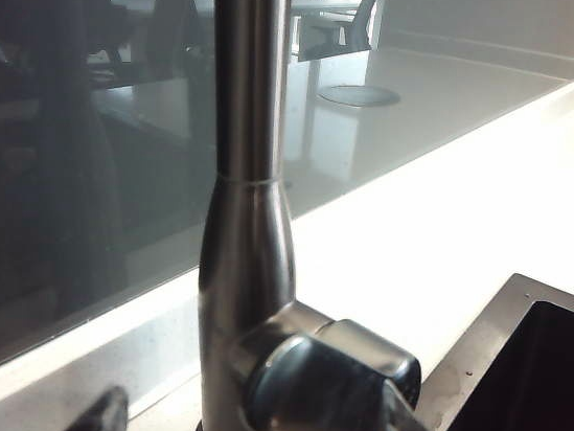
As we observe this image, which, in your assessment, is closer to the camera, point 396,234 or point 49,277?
point 49,277

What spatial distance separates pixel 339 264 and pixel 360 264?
0.017 meters

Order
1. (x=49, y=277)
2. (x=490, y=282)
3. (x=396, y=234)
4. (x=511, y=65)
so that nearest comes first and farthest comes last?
(x=49, y=277) < (x=490, y=282) < (x=396, y=234) < (x=511, y=65)

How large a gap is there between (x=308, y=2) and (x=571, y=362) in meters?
0.307

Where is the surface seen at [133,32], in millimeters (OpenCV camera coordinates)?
(-66, -79, 207)

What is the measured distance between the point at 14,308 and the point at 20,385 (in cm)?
3.2

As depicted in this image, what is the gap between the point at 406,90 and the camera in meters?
0.412

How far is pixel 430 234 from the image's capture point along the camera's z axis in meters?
0.428

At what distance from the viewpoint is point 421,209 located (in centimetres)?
47.6

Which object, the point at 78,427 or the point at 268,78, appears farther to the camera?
the point at 268,78

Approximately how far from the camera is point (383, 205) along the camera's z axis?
422 millimetres

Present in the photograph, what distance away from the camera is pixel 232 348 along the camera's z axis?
18.8 cm

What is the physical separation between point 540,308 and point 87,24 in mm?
339

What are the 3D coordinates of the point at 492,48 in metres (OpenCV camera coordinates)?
(0.232, -0.188, 0.531)

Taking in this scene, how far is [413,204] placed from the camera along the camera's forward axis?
469 mm

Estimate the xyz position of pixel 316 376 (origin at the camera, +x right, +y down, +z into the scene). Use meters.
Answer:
(0.009, 0.049, 0.145)

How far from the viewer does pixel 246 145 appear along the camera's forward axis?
162 millimetres

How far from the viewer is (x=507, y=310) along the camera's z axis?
0.333m

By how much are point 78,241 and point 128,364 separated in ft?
0.215

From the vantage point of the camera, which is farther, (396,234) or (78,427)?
(396,234)

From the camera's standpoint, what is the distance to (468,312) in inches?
12.96

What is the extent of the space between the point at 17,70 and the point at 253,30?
3.74 inches

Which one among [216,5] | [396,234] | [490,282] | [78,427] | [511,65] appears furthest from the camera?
[511,65]
